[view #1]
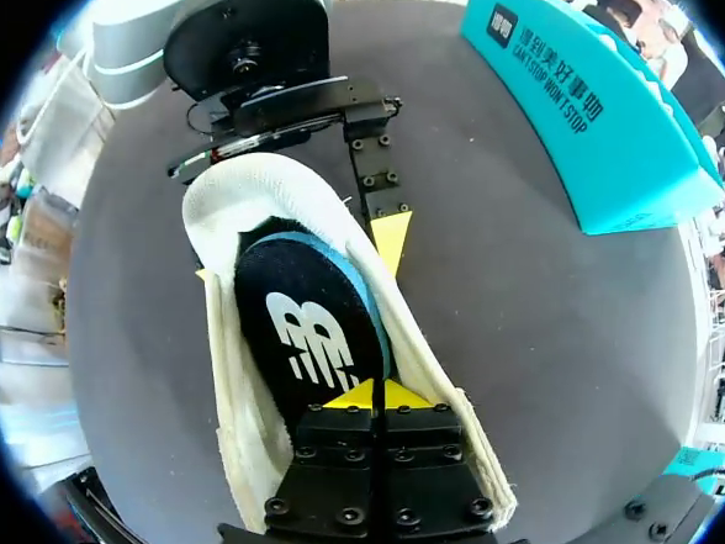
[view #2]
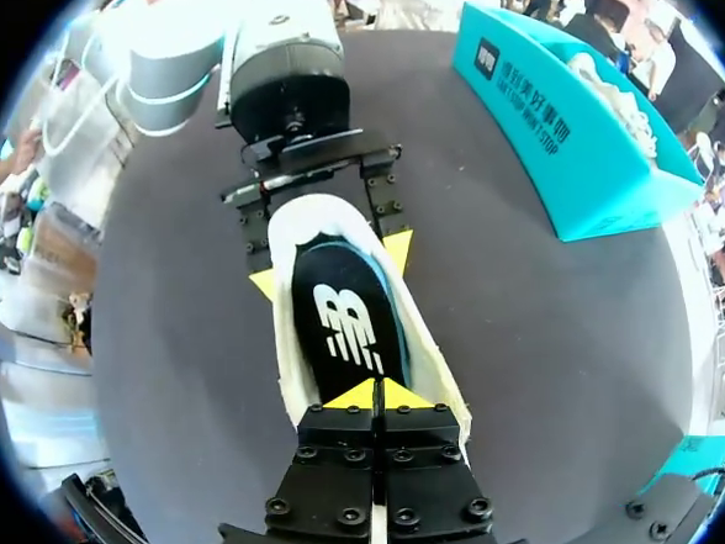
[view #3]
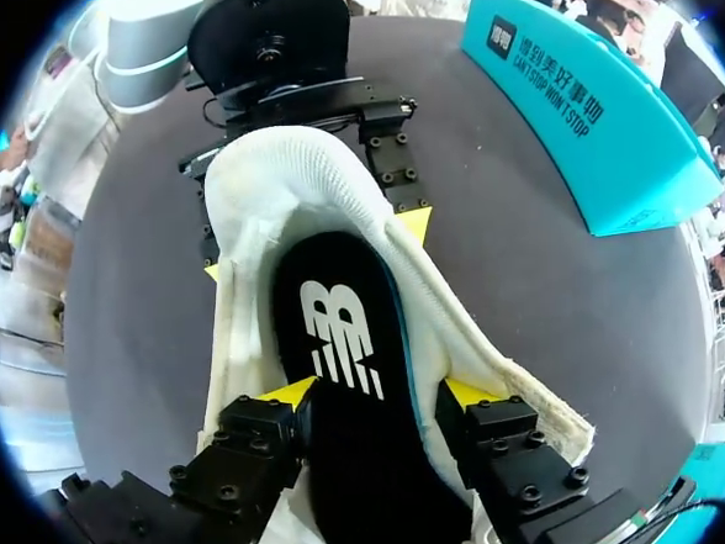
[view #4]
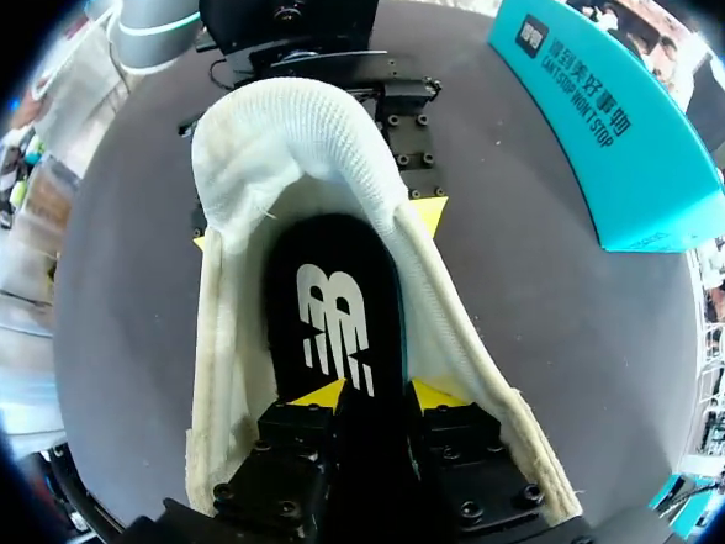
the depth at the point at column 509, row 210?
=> 165 mm.
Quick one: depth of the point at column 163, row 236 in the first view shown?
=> 187 mm.
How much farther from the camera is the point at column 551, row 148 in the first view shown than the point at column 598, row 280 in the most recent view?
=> 35 mm.
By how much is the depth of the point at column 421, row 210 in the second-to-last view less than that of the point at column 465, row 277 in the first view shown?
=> 51 mm.
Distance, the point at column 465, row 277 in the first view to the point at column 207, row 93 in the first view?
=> 189 mm.
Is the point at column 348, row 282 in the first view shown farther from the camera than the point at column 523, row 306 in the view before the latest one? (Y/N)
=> N.
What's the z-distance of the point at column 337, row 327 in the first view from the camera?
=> 100 mm.
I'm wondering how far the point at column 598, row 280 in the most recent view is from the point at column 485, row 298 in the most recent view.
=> 121 mm.
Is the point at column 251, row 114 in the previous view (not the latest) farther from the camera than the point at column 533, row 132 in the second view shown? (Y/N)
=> N.
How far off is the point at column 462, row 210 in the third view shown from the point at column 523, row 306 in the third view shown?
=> 83 mm.
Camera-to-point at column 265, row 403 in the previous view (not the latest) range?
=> 78 mm.
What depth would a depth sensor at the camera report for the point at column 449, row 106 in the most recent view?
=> 194 mm.
